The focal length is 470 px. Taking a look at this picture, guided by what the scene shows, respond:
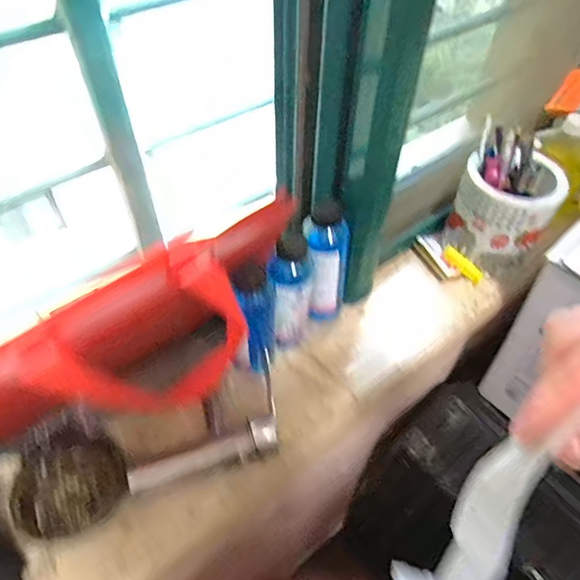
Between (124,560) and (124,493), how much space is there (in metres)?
0.06

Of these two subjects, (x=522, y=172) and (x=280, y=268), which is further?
(x=522, y=172)

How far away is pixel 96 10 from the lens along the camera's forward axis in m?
0.32

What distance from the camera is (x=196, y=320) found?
375 mm

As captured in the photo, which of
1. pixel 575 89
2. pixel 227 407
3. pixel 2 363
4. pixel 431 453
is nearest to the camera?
pixel 2 363

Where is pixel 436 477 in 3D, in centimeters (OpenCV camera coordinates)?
(21.6, 27.5, 68.8)

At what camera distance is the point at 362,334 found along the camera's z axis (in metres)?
0.56

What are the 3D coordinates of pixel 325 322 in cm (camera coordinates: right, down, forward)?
(4.1, 3.9, 55.5)

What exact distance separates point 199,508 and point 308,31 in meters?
0.42

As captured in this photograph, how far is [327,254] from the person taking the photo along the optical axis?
47.1cm

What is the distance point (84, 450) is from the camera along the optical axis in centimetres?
39.0

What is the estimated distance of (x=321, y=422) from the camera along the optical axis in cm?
48.8

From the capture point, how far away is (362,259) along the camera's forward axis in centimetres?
51.9

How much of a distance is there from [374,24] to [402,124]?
0.09 meters

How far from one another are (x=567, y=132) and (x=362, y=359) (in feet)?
1.37

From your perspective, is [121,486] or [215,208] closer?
[121,486]

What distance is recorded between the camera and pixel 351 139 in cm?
42.2

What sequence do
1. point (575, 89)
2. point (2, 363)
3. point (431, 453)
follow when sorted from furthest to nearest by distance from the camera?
point (431, 453), point (575, 89), point (2, 363)

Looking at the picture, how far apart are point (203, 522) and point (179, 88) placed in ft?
1.77

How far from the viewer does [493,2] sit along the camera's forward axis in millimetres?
861

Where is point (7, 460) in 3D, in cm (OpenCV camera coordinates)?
(-24.8, 15.0, 41.2)

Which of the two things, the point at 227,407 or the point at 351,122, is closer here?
the point at 351,122

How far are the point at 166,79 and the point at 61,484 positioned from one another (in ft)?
1.69
